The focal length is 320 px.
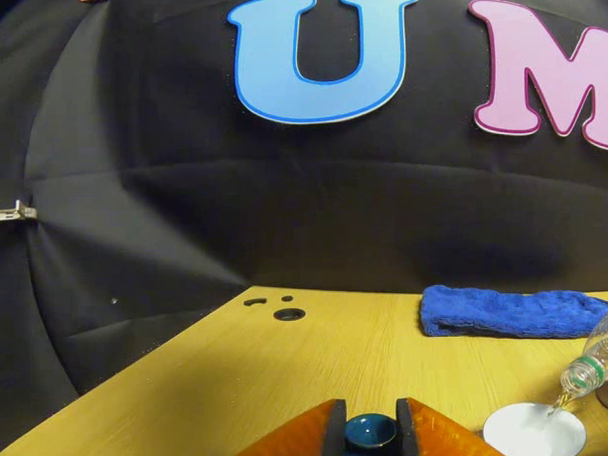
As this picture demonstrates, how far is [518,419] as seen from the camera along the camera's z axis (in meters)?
0.14

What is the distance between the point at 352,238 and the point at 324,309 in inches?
5.77

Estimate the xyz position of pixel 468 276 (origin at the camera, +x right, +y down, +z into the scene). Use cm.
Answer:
(28.5, 9.5, 48.8)

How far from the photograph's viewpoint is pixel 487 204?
0.43m

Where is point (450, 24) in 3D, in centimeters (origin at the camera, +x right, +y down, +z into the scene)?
(20.5, -37.9, 36.1)

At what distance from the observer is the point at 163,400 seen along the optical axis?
0.26 metres

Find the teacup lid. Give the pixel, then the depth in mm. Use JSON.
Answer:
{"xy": [370, 454], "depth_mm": 90}

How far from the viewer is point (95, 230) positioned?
0.56 metres

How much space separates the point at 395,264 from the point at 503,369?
0.29 m

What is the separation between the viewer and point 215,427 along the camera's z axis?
21.9 cm

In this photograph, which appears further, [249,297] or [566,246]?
[249,297]

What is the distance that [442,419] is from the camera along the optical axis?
0.10m

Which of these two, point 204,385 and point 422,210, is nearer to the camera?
point 204,385

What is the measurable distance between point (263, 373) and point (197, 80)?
0.53 m

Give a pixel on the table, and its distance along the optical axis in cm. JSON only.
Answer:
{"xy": [205, 389], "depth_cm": 28.1}

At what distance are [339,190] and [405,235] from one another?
5.48 inches

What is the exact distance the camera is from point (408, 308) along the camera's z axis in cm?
49.9

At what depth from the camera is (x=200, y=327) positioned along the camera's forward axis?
1.511 feet

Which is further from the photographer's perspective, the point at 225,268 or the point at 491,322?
the point at 225,268
